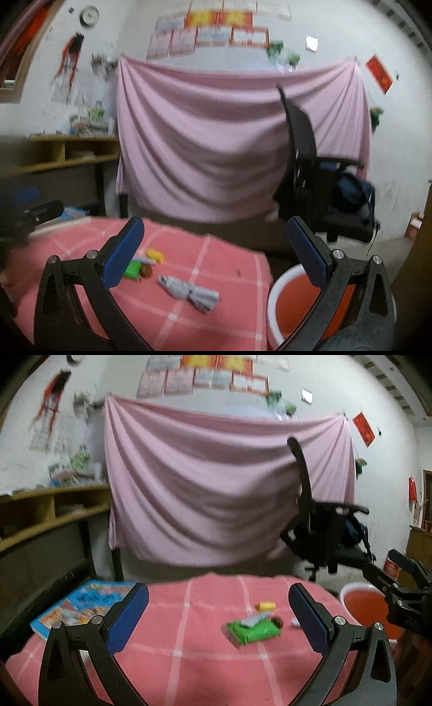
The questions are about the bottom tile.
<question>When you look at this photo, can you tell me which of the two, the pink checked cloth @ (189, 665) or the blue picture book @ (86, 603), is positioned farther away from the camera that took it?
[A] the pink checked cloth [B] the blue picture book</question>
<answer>B</answer>
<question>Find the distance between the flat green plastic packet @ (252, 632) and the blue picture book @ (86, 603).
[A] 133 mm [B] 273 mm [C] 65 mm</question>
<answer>B</answer>
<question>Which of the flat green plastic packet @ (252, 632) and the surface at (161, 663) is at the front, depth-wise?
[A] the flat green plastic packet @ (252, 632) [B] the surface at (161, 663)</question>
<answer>B</answer>
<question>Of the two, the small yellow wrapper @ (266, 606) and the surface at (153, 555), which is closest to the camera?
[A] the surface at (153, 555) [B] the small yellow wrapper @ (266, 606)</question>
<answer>B</answer>
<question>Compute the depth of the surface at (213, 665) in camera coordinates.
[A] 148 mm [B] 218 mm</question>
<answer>A</answer>
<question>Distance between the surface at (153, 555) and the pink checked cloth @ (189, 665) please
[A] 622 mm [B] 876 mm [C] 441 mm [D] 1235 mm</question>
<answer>B</answer>
